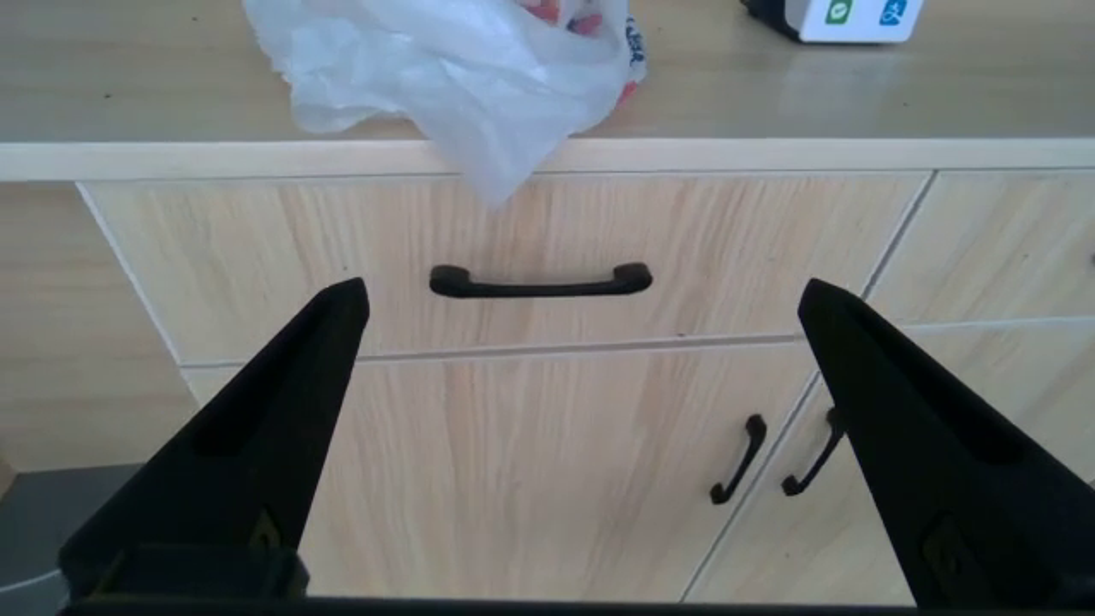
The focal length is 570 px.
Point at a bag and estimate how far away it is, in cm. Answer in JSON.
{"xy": [507, 74], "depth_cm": 20.8}
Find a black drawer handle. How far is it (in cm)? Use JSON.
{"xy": [450, 279], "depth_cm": 29.5}
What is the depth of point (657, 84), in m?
0.322
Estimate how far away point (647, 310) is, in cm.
34.1
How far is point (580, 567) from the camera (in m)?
0.608
